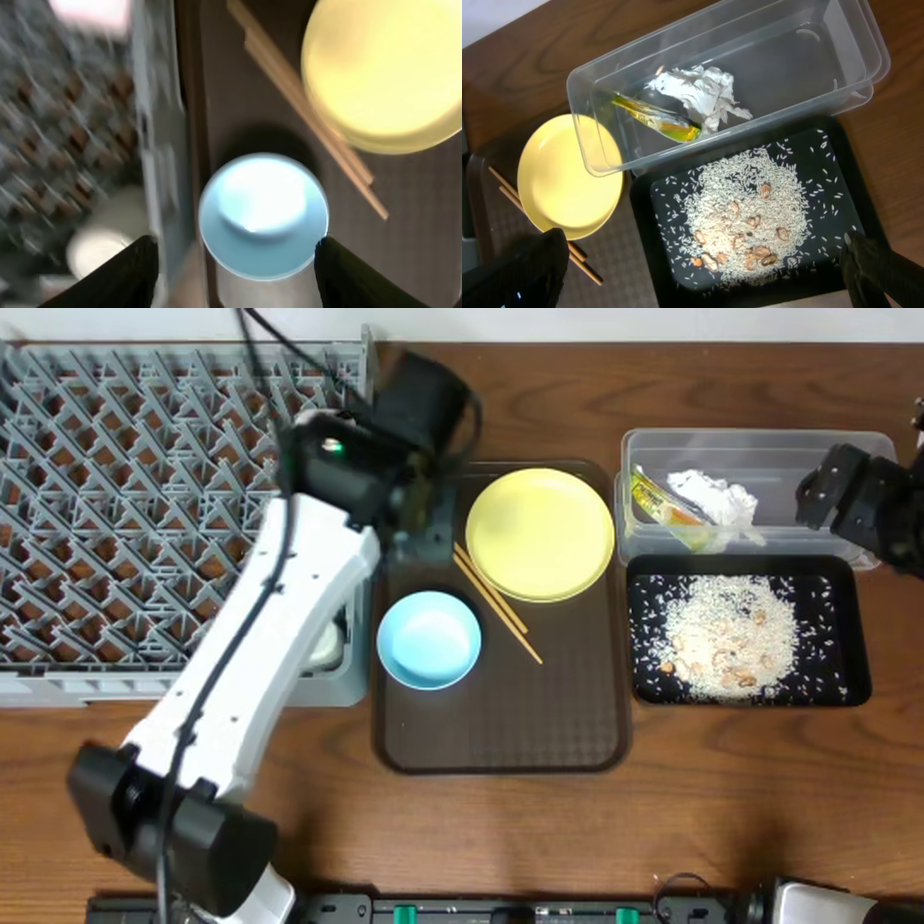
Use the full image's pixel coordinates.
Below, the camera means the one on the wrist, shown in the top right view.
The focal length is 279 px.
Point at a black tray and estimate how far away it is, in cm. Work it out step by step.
Location: (849, 197)
Edge pixels: (646, 260), (866, 191)
Size in pixels = sqrt((866 - 646)^2 + (260 - 191)^2) = 231 px
Actual size: about 28.6 cm
Depth = focal length * actual size / size in pixels = 279 * 28.6 / 231 = 34.5 cm
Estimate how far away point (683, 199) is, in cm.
38.1
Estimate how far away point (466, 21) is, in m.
0.46
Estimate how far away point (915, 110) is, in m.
0.32
